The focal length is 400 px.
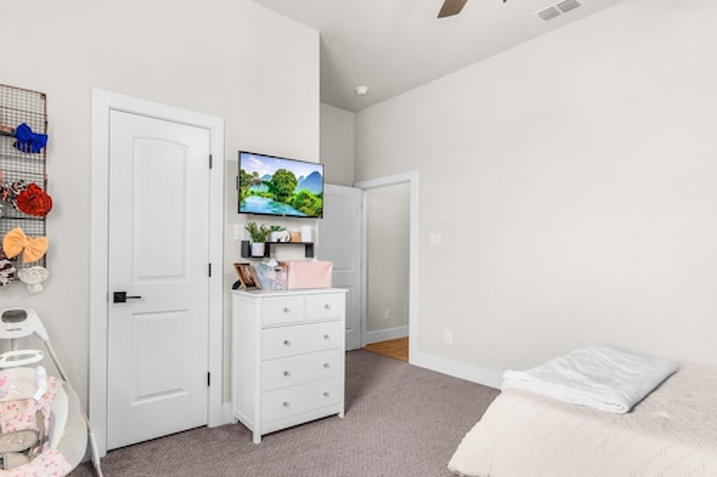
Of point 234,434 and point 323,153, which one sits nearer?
point 234,434

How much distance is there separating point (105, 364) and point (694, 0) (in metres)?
4.36

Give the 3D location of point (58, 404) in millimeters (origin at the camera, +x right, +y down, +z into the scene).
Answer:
(-1377, 762, 1658)

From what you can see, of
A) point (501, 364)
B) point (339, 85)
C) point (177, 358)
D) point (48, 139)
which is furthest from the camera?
point (339, 85)

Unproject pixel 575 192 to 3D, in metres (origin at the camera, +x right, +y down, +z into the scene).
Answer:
(1.69, -0.35, 3.32)

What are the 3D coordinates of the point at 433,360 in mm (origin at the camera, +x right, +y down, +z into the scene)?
(757, 1267, 4142)

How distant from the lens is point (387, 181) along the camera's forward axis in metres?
4.71

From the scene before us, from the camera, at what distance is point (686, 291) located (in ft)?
9.21

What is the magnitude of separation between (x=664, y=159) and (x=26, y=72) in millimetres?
3961

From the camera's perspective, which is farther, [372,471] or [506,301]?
[506,301]

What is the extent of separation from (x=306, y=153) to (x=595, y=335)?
2.64m

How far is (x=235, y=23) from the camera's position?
112 inches

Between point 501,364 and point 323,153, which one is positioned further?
point 323,153

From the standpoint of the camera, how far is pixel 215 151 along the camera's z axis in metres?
2.69

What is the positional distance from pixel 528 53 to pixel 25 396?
13.8ft

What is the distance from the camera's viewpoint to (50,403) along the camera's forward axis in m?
1.65

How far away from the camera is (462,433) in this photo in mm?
2670

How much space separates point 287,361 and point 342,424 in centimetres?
63

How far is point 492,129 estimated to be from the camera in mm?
3835

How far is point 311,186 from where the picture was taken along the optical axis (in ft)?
10.4

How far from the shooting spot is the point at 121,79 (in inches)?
90.6

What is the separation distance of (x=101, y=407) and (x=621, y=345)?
3.50 m

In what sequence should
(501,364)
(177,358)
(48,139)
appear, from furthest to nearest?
(501,364) > (177,358) > (48,139)
